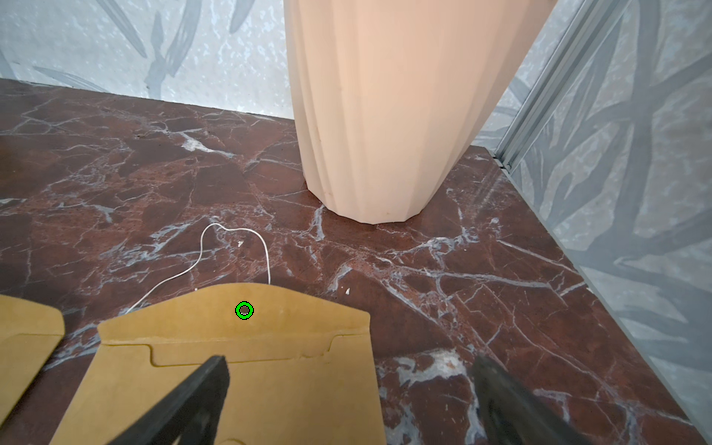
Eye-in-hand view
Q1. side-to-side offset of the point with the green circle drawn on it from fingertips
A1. left by 6.8 cm

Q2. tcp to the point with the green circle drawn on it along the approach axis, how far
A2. 5.9 cm

